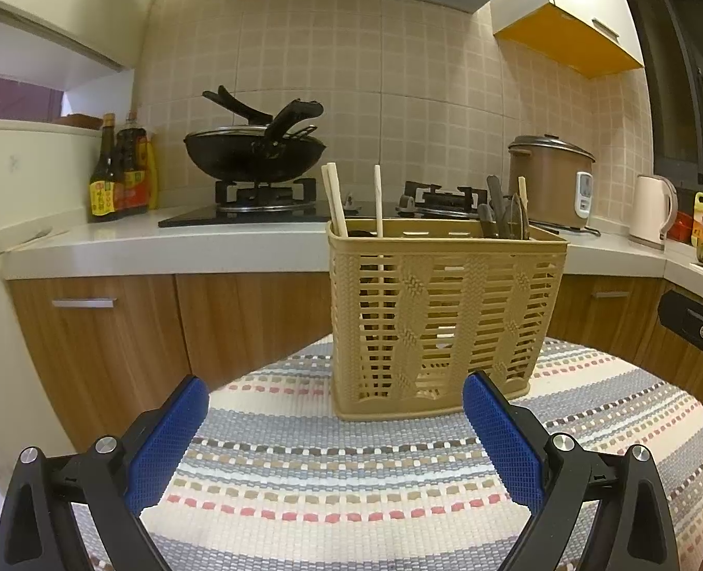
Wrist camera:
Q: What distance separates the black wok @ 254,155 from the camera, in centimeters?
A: 52.3 centimeters
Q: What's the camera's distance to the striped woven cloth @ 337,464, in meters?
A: 0.195 meters
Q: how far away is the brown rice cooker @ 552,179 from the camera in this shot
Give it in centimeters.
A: 68.5 centimeters
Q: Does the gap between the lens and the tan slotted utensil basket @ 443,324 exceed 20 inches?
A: no
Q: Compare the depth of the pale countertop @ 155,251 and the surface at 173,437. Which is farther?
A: the pale countertop @ 155,251
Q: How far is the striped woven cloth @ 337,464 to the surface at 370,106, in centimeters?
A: 96.0 centimeters
